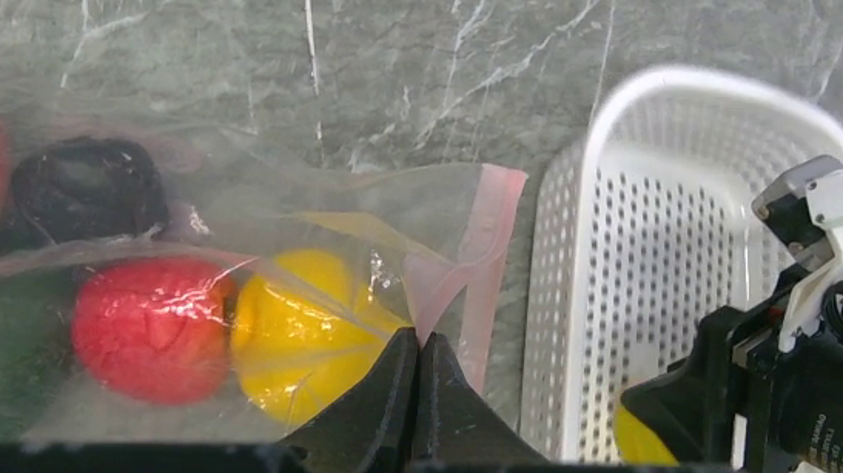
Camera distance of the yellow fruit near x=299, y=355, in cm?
It's 24.5 centimeters away.
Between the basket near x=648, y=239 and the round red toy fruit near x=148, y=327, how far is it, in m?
approx 0.322 meters
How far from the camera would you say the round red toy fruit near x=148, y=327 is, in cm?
23.7 centimeters.
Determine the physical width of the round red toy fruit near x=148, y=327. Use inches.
It's about 2.4 inches across.
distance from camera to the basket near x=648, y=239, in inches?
Approximately 16.7 inches.
